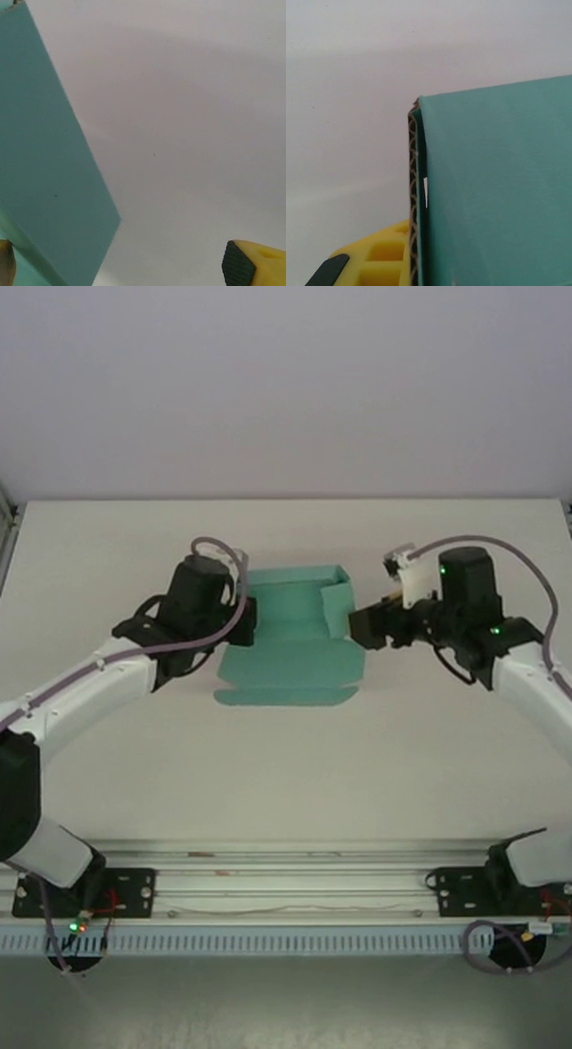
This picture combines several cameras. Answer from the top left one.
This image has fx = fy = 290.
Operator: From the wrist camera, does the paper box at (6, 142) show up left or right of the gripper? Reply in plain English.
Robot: Left!
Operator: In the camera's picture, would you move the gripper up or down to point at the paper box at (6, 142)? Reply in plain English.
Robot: The gripper should go up.
